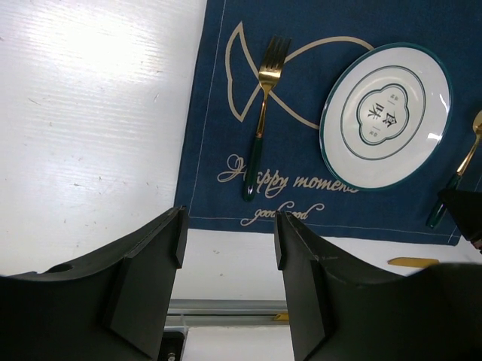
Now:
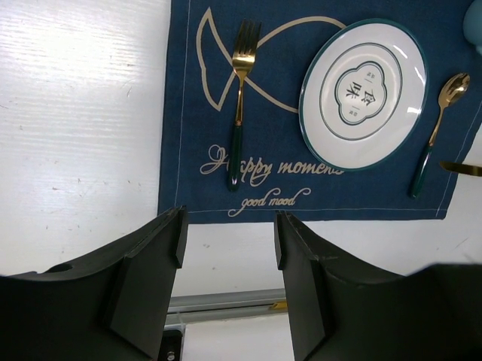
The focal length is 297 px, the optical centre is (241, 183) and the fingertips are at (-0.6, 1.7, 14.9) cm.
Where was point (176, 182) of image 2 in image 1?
[193, 187]
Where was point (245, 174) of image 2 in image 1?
[261, 185]
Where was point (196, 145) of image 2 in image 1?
[215, 153]
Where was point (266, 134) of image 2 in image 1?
[285, 148]
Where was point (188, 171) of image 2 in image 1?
[205, 178]
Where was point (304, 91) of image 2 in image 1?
[327, 108]
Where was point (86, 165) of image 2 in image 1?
[108, 164]
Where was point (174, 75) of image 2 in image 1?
[201, 84]
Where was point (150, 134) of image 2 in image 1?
[172, 139]
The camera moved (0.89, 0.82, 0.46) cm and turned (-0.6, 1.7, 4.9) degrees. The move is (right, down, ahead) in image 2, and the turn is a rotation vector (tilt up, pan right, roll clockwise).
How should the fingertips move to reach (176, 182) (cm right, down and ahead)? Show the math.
Match in image 1: (193, 187)
Lens distortion: small
Without the rotation = (193, 187) rotated by (0.6, -1.7, -4.9) degrees = (184, 188)
Disparity in x = 184 - 176 = 8 px, too small to triangulate
Depth by eye ≈ 34.8 cm
Right of the camera = (x - centre x) · depth / focal length = (176 - 241) · 34.8 / 297 = -7.6 cm
Down from the camera = (y - centre y) · depth / focal length = (182 - 183) · 34.8 / 297 = -0.1 cm
From the fingertips = (right, down, depth) - fingertips = (-7.6, -0.1, 34.8) - (-0.6, 1.7, 14.9) = (-7.0, -1.8, 19.9) cm
Between the fingers? no
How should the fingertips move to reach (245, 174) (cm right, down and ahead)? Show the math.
Match in image 1: (261, 185)
Lens distortion: small
Without the rotation = (261, 185) rotated by (0.6, -1.7, -4.9) degrees = (252, 181)
Disparity in x = 252 - 245 = 7 px, too small to triangulate
Depth by eye ≈ 36.9 cm
Right of the camera = (x - centre x) · depth / focal length = (245 - 241) · 36.9 / 297 = 0.5 cm
Down from the camera = (y - centre y) · depth / focal length = (174 - 183) · 36.9 / 297 = -1.1 cm
From the fingertips = (right, down, depth) - fingertips = (0.5, -1.1, 36.9) - (-0.6, 1.7, 14.9) = (1.1, -2.8, 22.0) cm
Between the fingers? no
